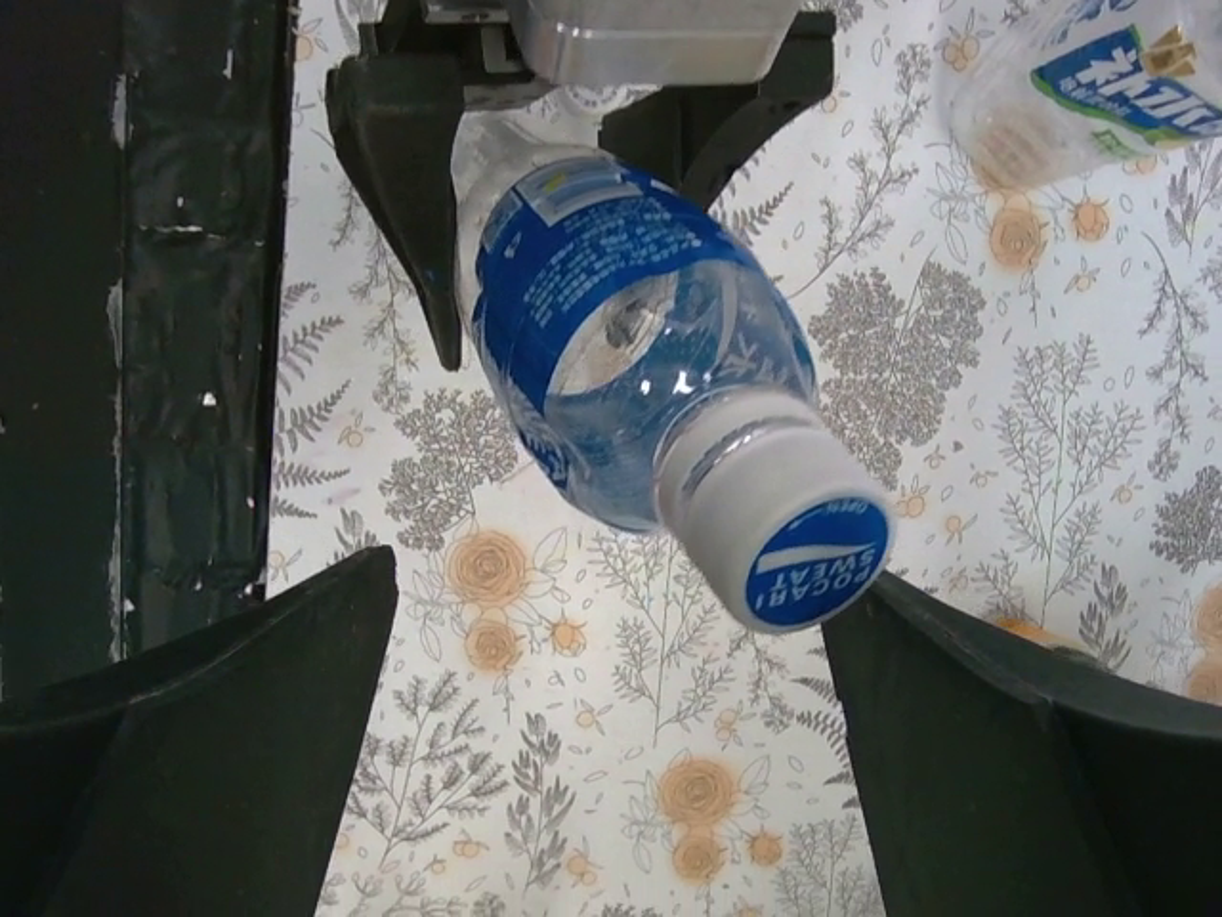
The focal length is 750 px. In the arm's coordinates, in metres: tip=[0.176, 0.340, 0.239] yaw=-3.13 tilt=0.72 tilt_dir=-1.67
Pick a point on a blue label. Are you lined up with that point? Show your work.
Blue label: at (821, 562)
Going straight down, the gripper lands at: (568, 434)
Gap right in the picture ≈ 0.029 m
Gap up in the picture ≈ 0.012 m, ignoring height (the point only appears below the landing spot because of the viewpoint)
Picture right, in the arm's axes = (cos(yaw), sin(yaw)) = (cos(-3.13), sin(-3.13)) = (-1.000, -0.012)
Picture up, in the arm's axes = (-sin(yaw), cos(yaw)) = (0.012, -1.000)
Move = gap right × picture right + gap up × picture up = 0.029 × (-1.000, -0.012) + 0.012 × (0.012, -1.000) = (-0.029, -0.012) m
New position = tip + move = (0.176, 0.340) + (-0.029, -0.012) = (0.147, 0.328) m
Length of the move = √((-0.029)² + (-0.012)²) = 0.031 m
Lined up (within 0.02 m)? 0.031 ≥ 0.02, so no
